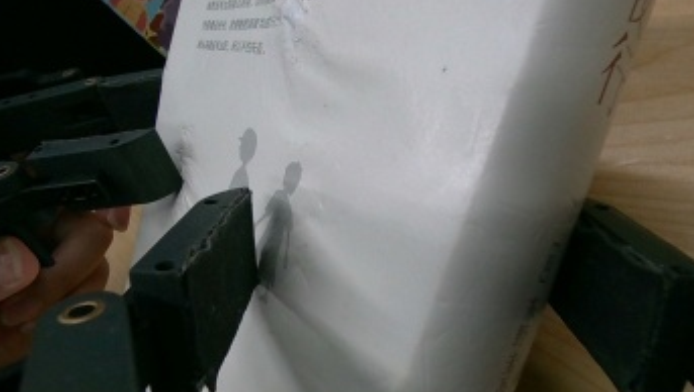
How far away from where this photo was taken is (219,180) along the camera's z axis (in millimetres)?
136

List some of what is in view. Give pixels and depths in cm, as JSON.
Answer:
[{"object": "book", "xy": [391, 114], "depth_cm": 7.9}]

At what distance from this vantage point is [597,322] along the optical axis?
0.075 m

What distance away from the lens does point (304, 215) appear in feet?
0.352

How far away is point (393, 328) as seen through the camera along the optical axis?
85 mm

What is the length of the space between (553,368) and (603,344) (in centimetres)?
5.5

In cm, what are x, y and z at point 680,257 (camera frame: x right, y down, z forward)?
(5.2, 1.0, 6.6)

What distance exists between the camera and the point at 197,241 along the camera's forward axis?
0.076 m

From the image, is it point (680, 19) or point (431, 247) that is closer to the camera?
point (431, 247)

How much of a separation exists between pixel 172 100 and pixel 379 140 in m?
0.112

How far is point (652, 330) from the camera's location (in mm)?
64

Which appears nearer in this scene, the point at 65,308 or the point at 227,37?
the point at 65,308

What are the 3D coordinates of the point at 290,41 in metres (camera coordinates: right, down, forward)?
(-0.015, -0.042, 0.120)

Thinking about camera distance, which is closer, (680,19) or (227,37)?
(227,37)

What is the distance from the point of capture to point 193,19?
0.161 meters

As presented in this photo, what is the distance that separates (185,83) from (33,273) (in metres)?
0.086

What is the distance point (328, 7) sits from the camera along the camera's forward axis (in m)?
0.110
